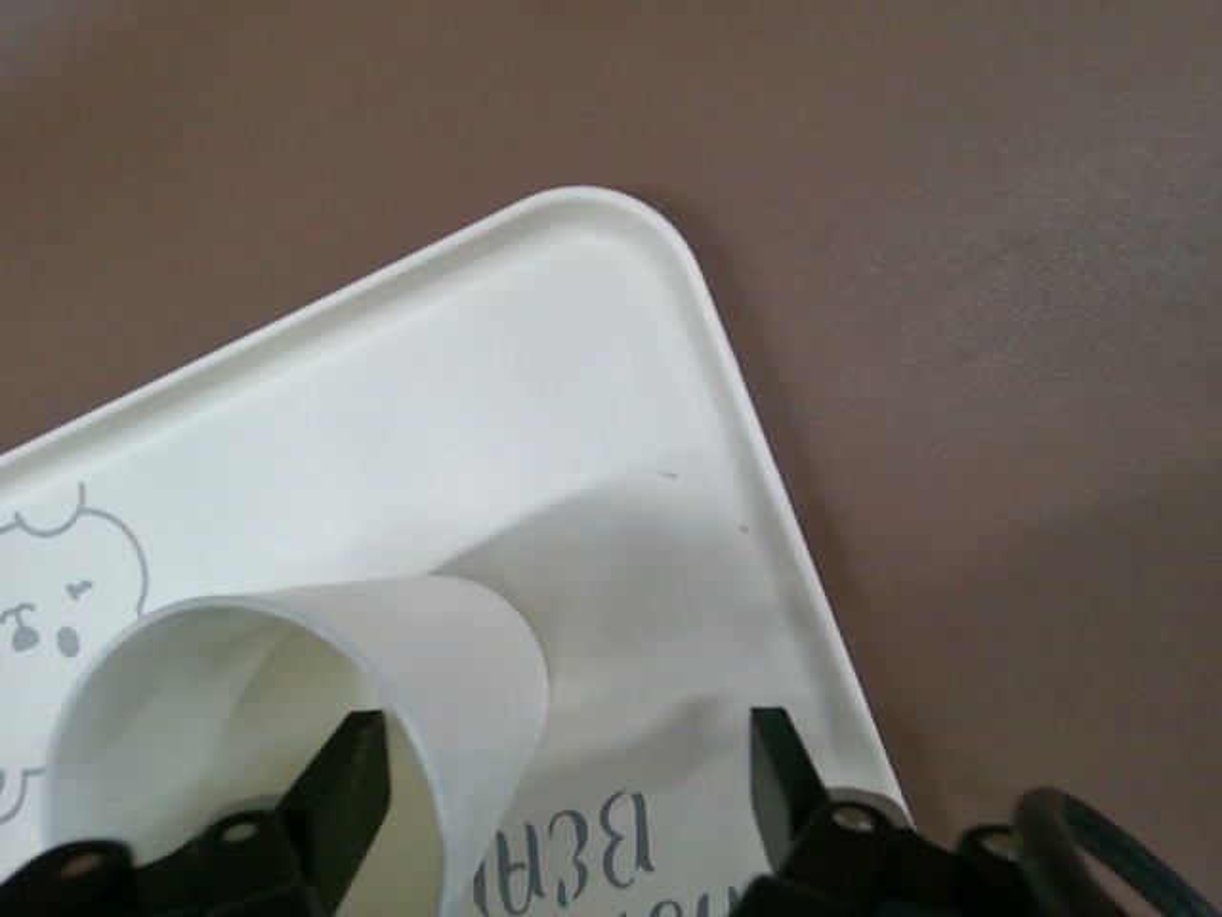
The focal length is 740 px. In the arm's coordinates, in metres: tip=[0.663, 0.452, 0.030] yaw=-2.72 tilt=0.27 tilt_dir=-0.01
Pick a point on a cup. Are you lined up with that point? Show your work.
Cup: at (193, 721)
Where the gripper would land: (567, 730)
Gap right in the image ≈ -0.075 m
Gap up in the image ≈ 0.005 m
Image right, in the arm's axes = (cos(yaw), sin(yaw)) = (cos(-2.72), sin(-2.72)) = (-0.912, -0.409)
Image up, in the arm's axes = (-sin(yaw), cos(yaw)) = (0.409, -0.912)
Move = gap right × image right + gap up × image up = -0.075 × (-0.912, -0.409) + 0.005 × (0.409, -0.912) = (0.070, 0.026) m
New position = tip + move = (0.663, 0.452) + (0.070, 0.026) = (0.733, 0.478) m
Length of the move = √(0.070² + 0.026²) = 0.075 m
Lined up (within 0.02 m)? 0.075 ≥ 0.02, so no
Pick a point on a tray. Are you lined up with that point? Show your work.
Tray: at (516, 411)
Where the gripper would land: (567, 730)
Gap right in the image ≈ -0.022 m
Gap up in the image ≈ 0.072 m
Image right, in the arm's axes = (cos(yaw), sin(yaw)) = (cos(-2.72), sin(-2.72)) = (-0.912, -0.409)
Image up, in the arm's axes = (-sin(yaw), cos(yaw)) = (0.409, -0.912)
Move = gap right × image right + gap up × image up = -0.022 × (-0.912, -0.409) + 0.072 × (0.409, -0.912) = (0.050, -0.057) m
New position = tip + move = (0.663, 0.452) + (0.050, -0.057) = (0.713, 0.395) m
Length of the move = √(0.050² + (-0.057)²) = 0.076 m
Lined up (within 0.02 m)? 0.076 ≥ 0.02, so no
